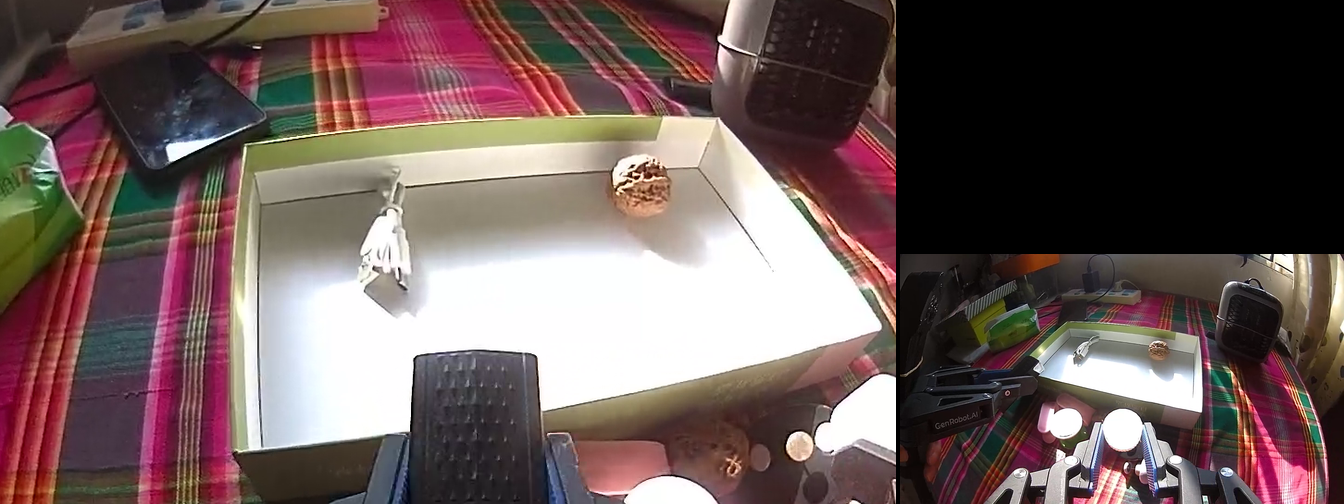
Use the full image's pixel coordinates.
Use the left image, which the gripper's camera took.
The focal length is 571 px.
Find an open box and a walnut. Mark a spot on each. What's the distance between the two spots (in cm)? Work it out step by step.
Open box: at (801, 359), depth ≈ 18.3 cm
Walnut: at (640, 185), depth ≈ 25.1 cm
Offset across the image ≈ 8.6 cm
Depth offset = 25.1 - 18.3 = 6.8 cm
Distance = √(offset across the image² + depth offset²) = √(8.6² + 6.8²) = 11.0 cm
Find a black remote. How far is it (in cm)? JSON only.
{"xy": [479, 501], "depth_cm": 10.3}
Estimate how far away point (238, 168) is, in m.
0.271
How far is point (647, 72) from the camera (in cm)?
38.6
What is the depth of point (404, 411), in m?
0.193
